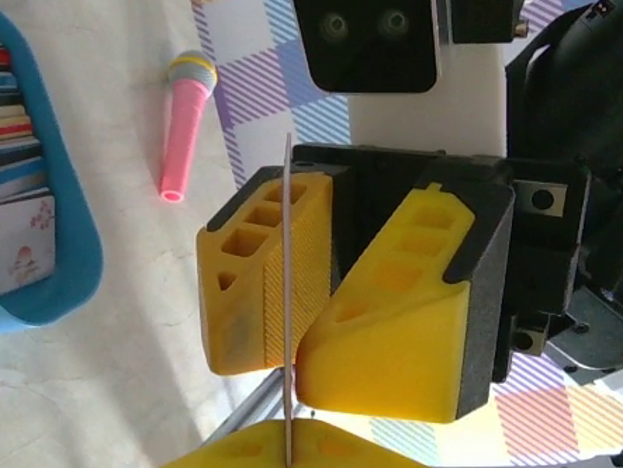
Measured from the camera, the farther of the pink toy microphone at (179, 128) and the blue tray at (66, 281) is the pink toy microphone.
Of pixel (556, 345) and pixel (6, 464), the one nearer the lens is pixel (556, 345).
Looking through the camera, pixel (222, 454) is about eight centimetres away.
